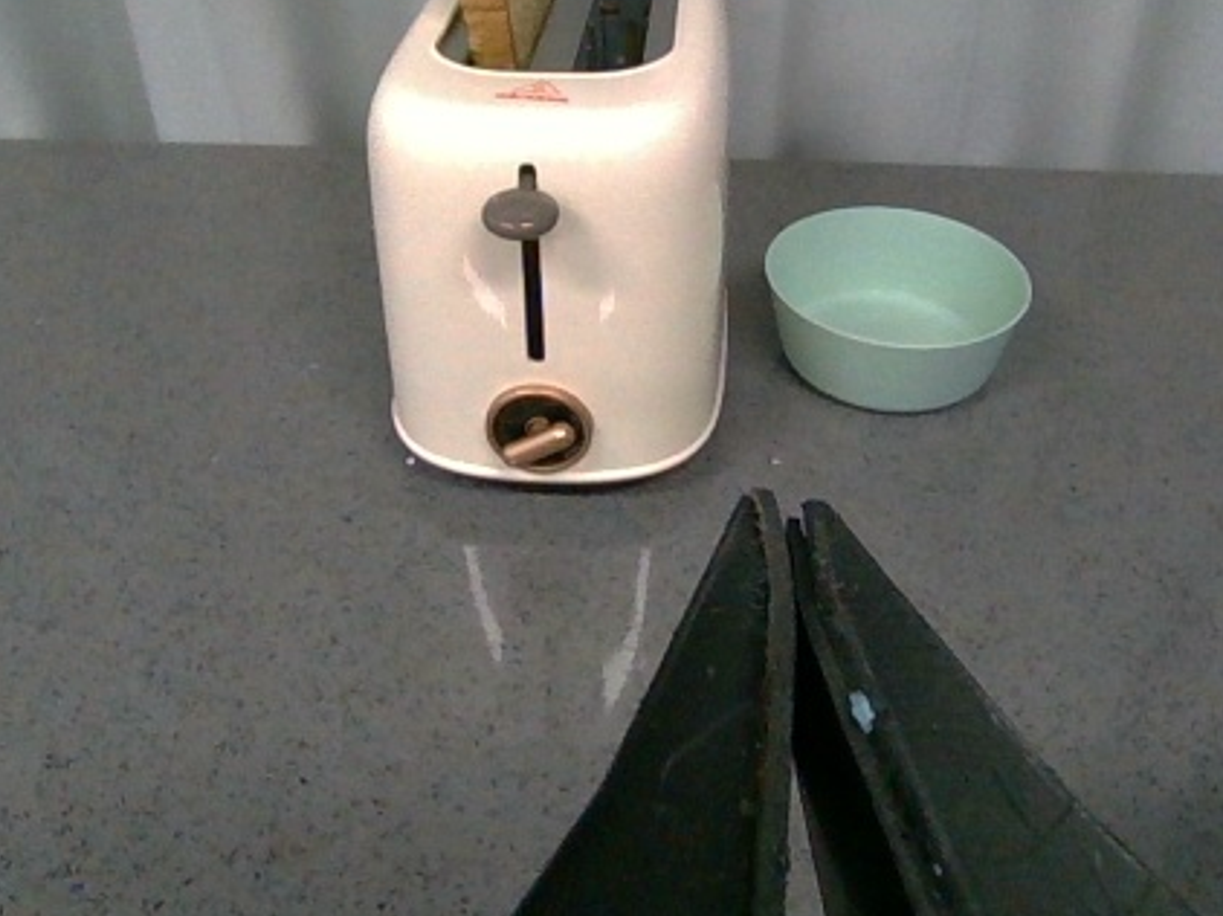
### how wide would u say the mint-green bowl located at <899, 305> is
11.3 centimetres

